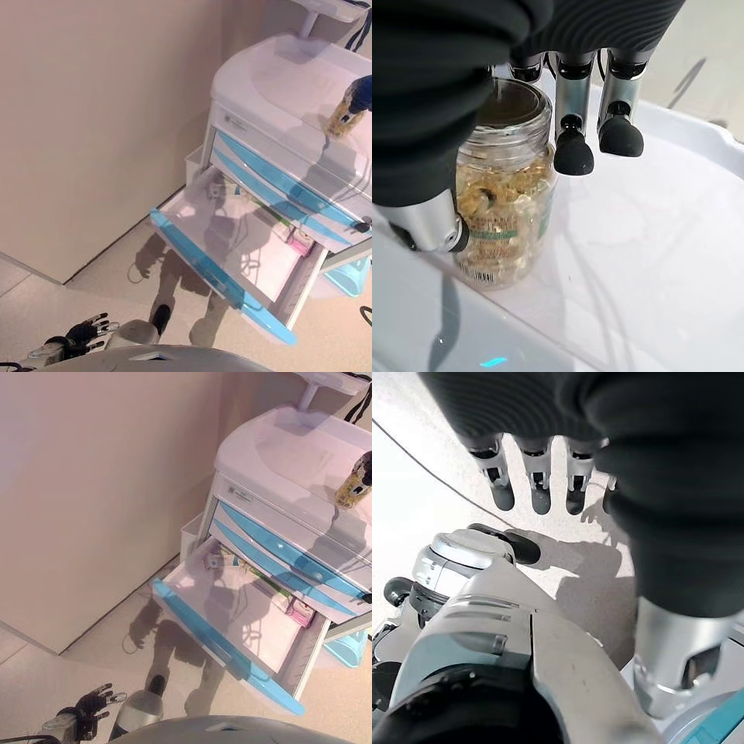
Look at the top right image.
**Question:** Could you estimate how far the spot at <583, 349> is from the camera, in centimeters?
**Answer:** about 12.1 centimeters

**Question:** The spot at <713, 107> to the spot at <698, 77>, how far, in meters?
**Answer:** about 0.080 meters

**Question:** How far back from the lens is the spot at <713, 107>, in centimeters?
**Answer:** about 57.6 centimeters

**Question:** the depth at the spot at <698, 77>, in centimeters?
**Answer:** about 56.3 centimeters

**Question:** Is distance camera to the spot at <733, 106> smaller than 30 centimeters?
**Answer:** no

